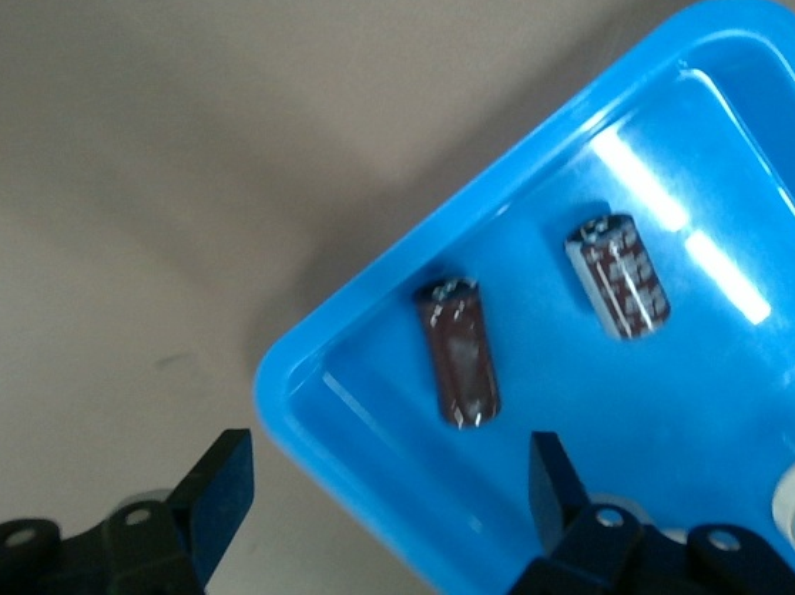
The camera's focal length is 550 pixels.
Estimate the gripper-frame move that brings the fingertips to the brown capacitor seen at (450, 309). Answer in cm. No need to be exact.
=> right 2, then up 4, then forward 6
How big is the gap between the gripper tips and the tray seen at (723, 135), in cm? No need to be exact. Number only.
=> 19
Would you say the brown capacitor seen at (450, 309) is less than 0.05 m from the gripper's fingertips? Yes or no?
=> No.
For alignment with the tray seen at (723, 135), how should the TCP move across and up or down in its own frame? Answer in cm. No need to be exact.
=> right 13, then up 11
